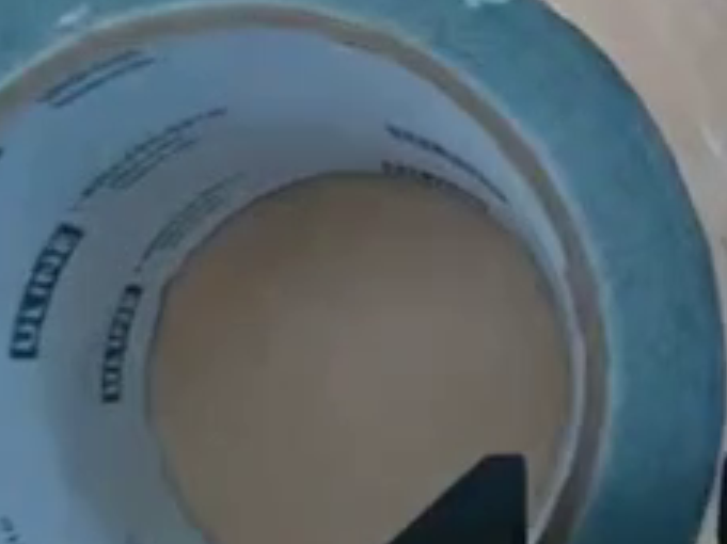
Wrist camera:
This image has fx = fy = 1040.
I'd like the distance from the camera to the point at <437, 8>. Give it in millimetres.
111
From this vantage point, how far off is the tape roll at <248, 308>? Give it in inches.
7.4
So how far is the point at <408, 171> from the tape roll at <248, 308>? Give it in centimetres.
3.8
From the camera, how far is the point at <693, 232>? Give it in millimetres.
103
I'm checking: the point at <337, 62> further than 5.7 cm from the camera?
yes
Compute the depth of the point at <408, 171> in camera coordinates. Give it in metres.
0.177
